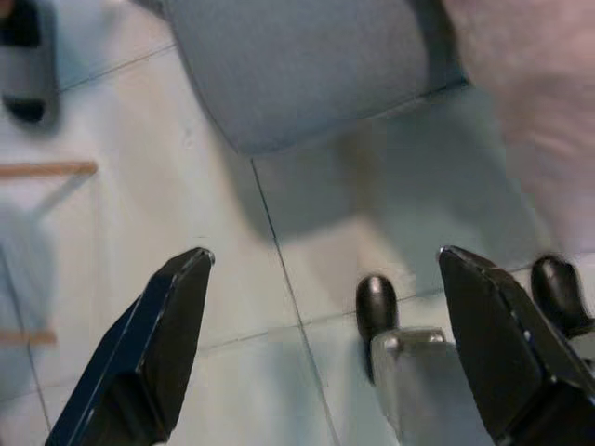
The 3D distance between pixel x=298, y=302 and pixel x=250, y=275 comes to 10.1 centimetres.
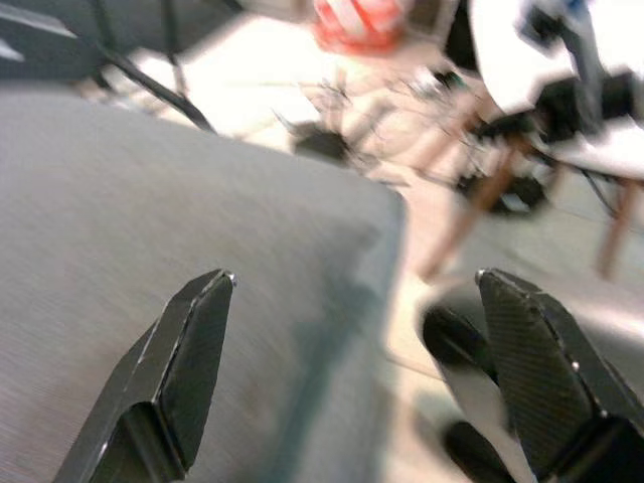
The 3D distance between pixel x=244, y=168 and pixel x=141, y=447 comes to 32.9 centimetres.
